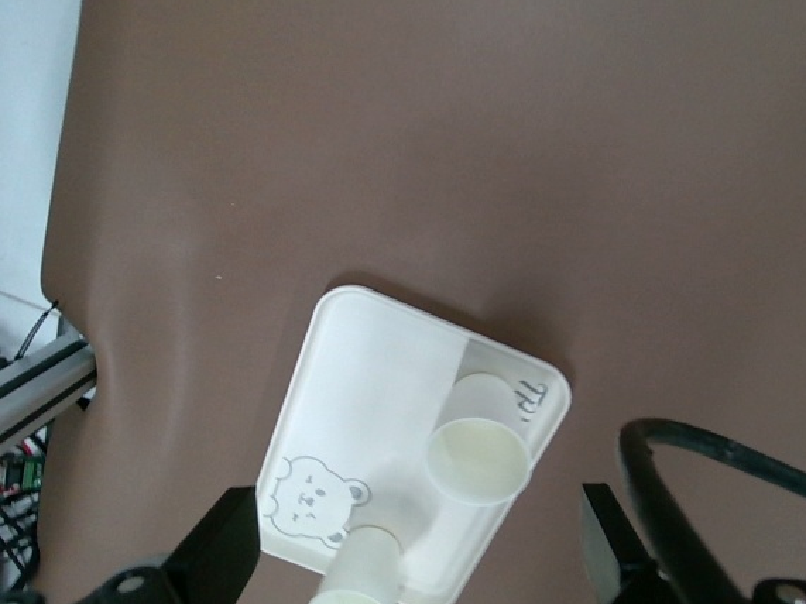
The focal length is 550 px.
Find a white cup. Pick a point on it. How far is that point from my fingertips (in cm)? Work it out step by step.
Where the fingertips would meet: at (418, 493), depth ≈ 16.4 cm
White cup: at (356, 599), depth ≈ 44.3 cm
Forward = object depth − fingertip depth = 44.3 − 16.4 = 27.9 cm
Right of the fingertips ≈ -7.0 cm
Down from the fingertips ≈ 18.9 cm
Straight-line distance = √(forward² + right² + down²) = √(27.9² + (-7.0)² + 18.9²) = 34.4 cm
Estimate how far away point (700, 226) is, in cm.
39.4
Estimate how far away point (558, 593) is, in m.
0.54
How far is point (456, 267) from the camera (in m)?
0.42
